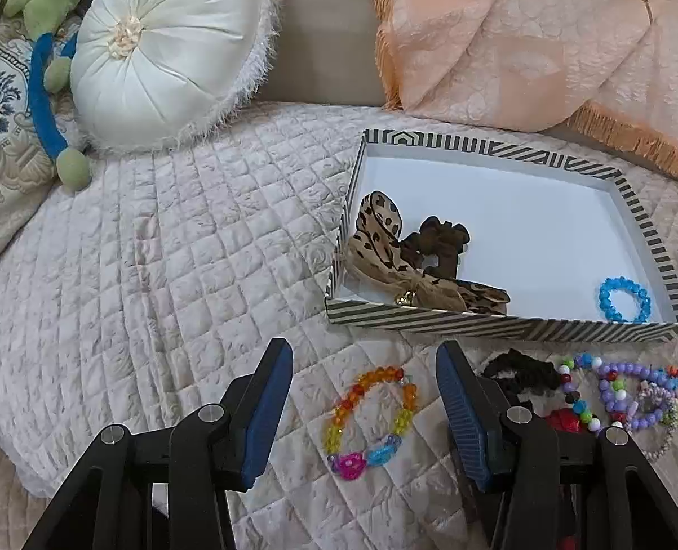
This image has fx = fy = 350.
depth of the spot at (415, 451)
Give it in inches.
7.8
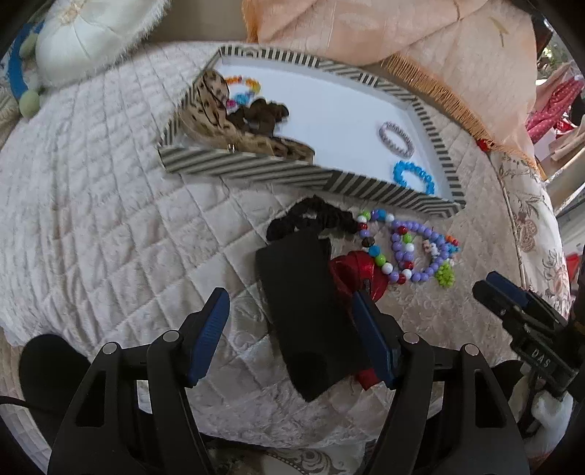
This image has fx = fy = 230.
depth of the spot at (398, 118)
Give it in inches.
11.6
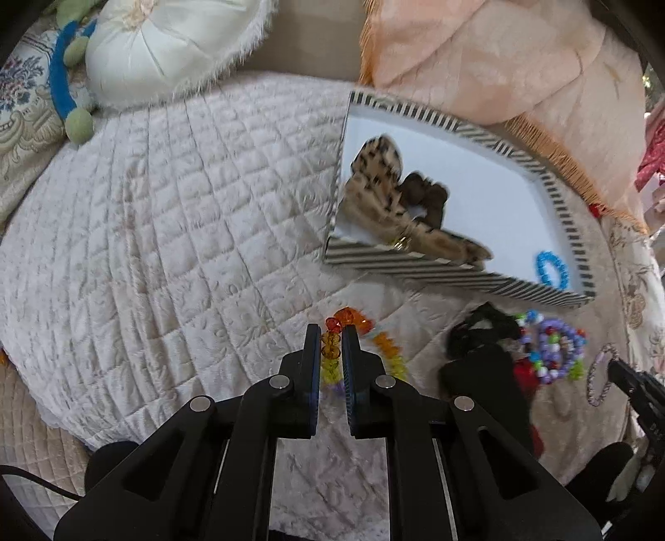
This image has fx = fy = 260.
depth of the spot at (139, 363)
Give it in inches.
5.2
